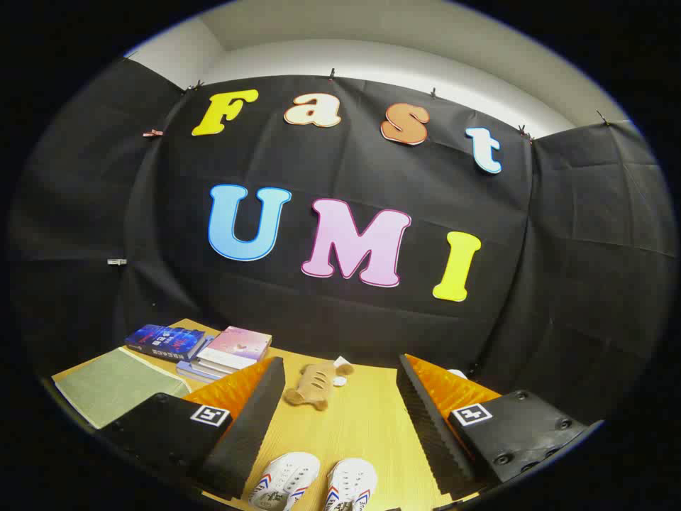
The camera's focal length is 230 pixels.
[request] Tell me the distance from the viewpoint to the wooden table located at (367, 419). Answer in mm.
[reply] ~448 millimeters.
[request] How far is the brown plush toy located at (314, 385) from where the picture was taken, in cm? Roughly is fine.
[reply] ~51 centimeters.
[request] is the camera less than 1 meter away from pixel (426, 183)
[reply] Yes.
